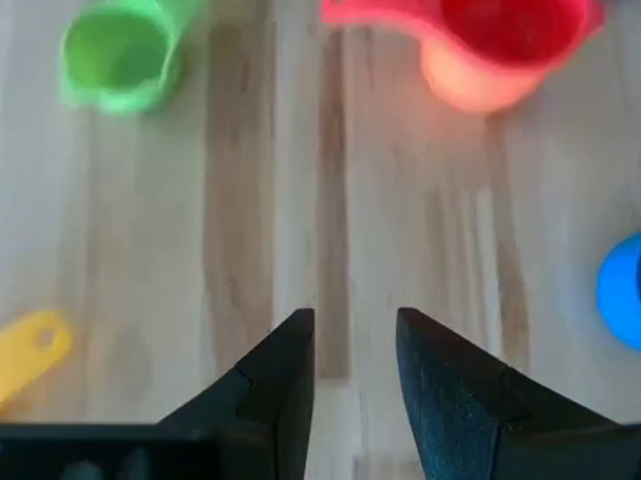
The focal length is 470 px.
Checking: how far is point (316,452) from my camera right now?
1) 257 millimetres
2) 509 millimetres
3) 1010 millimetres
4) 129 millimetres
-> 1
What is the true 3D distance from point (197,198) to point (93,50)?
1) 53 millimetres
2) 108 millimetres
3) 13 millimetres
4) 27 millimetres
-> 2
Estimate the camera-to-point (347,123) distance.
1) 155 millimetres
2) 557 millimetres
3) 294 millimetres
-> 3
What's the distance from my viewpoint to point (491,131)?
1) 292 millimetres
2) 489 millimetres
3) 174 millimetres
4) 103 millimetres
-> 1
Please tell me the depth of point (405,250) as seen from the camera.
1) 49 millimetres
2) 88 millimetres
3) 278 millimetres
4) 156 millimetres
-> 3
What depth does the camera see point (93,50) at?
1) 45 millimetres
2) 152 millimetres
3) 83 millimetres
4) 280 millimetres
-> 4
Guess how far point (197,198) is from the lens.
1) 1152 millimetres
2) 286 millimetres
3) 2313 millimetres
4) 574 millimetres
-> 2
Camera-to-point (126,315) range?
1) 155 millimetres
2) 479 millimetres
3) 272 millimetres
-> 3
